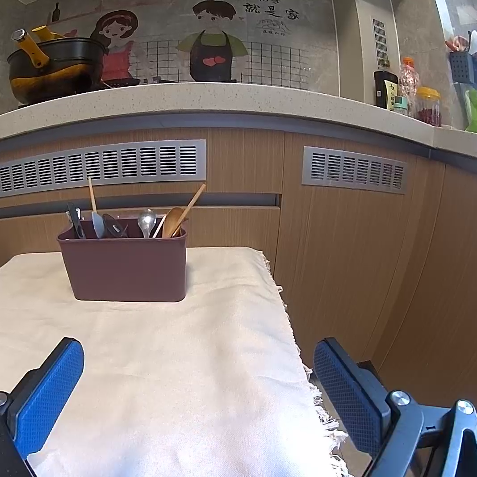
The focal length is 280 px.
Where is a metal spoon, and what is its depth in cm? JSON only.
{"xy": [146, 219], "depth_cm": 41.3}
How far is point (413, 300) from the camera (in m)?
0.57
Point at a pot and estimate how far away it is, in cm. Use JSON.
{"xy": [60, 67], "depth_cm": 52.3}
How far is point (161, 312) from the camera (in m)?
0.38
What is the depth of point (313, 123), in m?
0.46
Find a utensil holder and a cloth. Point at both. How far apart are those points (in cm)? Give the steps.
Utensil holder: pixel (134, 269), depth ≈ 37.0 cm
Cloth: pixel (189, 420), depth ≈ 22.3 cm
Gap in the image plane ≈ 15.7 cm
Depth gap = 37.0 − 22.3 = 14.7 cm
Total distance = √(gap in the image plane² + depth gap²) = √(15.7² + 14.7²) = 21.5 cm
